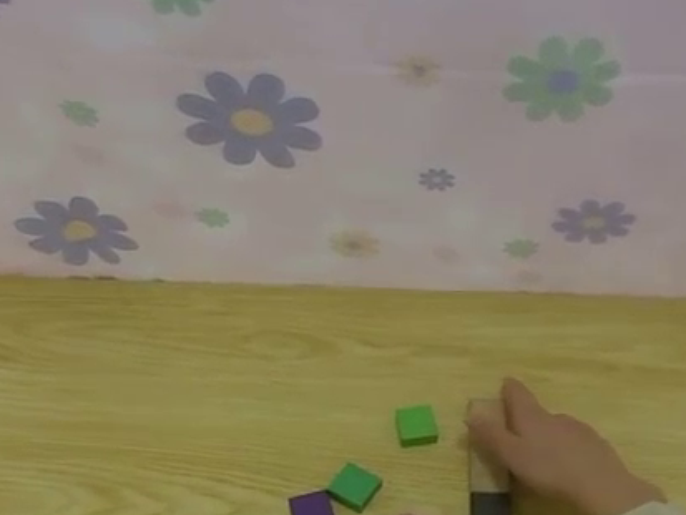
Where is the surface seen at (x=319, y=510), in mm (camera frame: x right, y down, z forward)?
(-17, 207, 568)

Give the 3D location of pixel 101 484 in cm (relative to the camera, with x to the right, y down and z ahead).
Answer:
(-18.4, 19.3, 60.1)

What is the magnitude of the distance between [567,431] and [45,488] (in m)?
0.396

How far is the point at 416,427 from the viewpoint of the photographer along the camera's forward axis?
61.4 cm

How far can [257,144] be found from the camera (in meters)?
0.578

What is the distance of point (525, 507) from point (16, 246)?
49.9 cm

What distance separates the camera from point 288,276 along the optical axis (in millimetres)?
731

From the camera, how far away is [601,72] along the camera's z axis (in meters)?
0.494

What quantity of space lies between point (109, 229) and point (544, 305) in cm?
39.4

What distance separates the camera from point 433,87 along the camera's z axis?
0.520 meters

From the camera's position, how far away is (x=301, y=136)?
568 mm

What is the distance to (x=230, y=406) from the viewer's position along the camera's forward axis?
25.02 inches

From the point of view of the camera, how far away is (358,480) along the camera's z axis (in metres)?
0.581

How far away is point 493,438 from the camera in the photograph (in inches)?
22.01

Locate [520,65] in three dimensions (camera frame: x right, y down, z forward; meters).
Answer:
(0.113, -0.134, 0.495)
